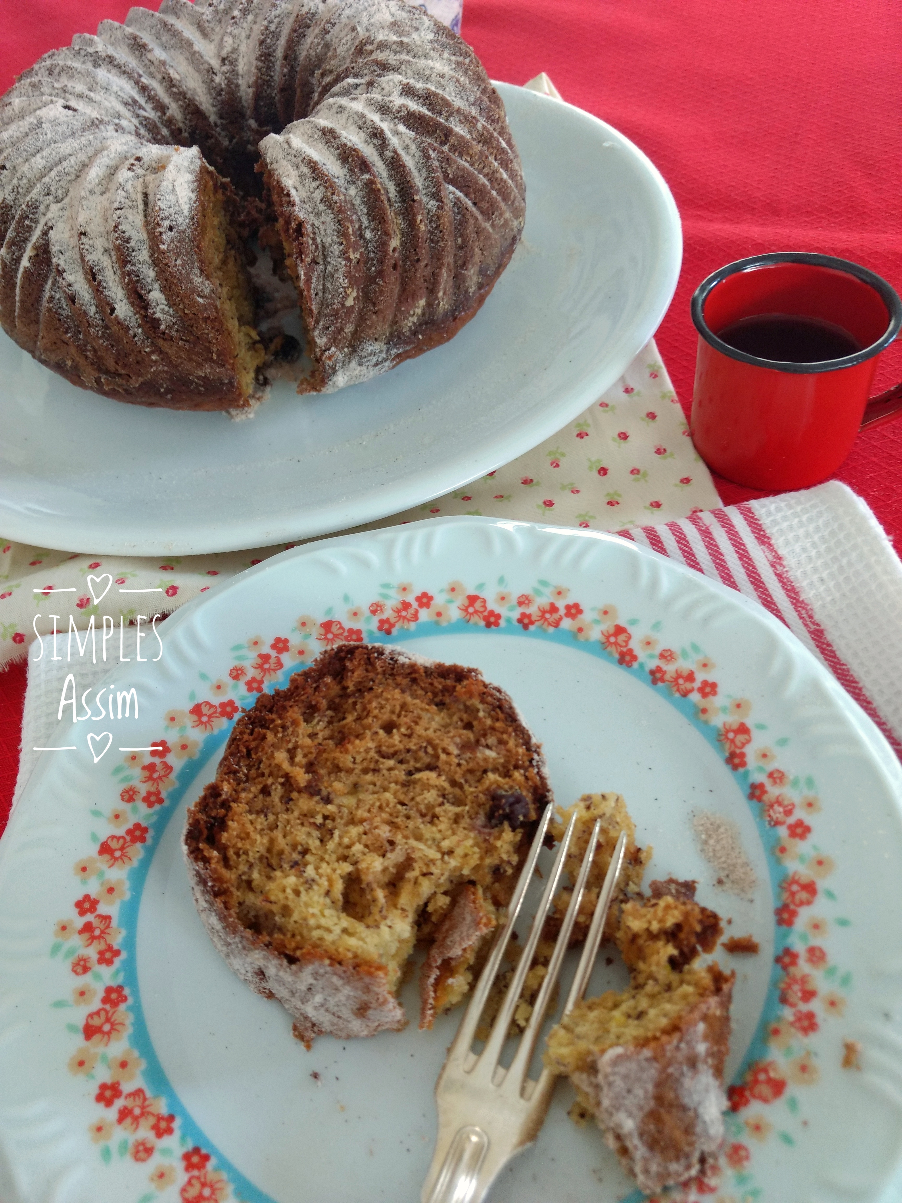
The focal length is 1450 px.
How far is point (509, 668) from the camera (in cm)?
34.1
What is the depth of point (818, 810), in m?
0.301
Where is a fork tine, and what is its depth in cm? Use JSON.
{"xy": [586, 956], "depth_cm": 28.3}
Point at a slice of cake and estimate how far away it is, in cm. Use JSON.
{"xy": [365, 836], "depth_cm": 30.4}
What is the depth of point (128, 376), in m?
0.400
